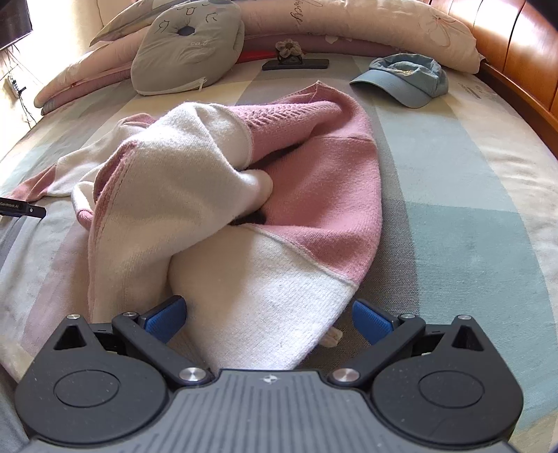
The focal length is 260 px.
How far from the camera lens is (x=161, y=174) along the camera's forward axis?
0.131m

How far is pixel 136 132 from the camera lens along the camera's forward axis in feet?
1.121

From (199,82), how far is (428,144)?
0.481m

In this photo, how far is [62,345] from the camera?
61 mm

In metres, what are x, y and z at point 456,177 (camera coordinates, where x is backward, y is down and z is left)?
(-0.261, -0.080, -0.235)

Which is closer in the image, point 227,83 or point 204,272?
point 204,272

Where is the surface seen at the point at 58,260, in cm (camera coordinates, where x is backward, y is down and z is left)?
(-25.3, 2.6, 27.2)

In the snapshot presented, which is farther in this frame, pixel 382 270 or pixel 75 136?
pixel 75 136

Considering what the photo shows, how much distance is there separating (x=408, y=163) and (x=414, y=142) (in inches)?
2.39

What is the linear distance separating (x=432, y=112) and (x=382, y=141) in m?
0.183

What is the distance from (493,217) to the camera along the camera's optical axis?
218mm

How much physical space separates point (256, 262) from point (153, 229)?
7.2 centimetres

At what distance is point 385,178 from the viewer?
0.267m

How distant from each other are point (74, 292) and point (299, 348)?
0.248m

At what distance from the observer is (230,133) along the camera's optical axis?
19.3cm

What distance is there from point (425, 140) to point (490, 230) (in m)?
0.169

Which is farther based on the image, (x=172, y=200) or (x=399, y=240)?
(x=399, y=240)

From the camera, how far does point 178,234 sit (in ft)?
0.454

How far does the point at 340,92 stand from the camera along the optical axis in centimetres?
33.8

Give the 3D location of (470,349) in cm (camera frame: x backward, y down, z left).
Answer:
(-6.4, 3.8, -6.9)

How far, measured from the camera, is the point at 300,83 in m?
0.456

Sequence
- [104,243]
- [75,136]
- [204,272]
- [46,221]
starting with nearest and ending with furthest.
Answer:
[104,243] → [204,272] → [46,221] → [75,136]

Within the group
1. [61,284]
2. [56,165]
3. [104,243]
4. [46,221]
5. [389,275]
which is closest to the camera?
[104,243]
